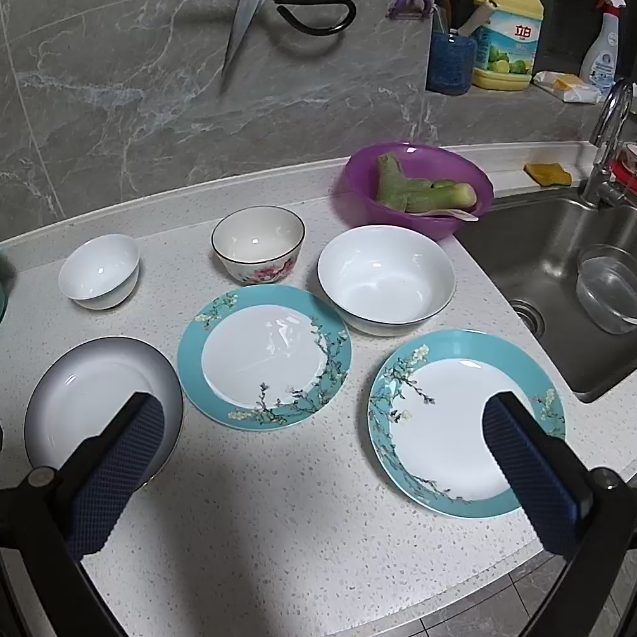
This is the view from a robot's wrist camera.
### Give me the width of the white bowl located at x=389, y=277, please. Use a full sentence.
The white bowl located at x=389, y=277 has a width of 150 millimeters.

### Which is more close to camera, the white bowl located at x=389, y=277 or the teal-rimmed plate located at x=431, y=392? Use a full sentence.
The white bowl located at x=389, y=277 and the teal-rimmed plate located at x=431, y=392 differ in depth, and the closer of them is the teal-rimmed plate.

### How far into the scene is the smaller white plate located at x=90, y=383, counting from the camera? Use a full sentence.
The depth of the smaller white plate located at x=90, y=383 is 372 millimeters.

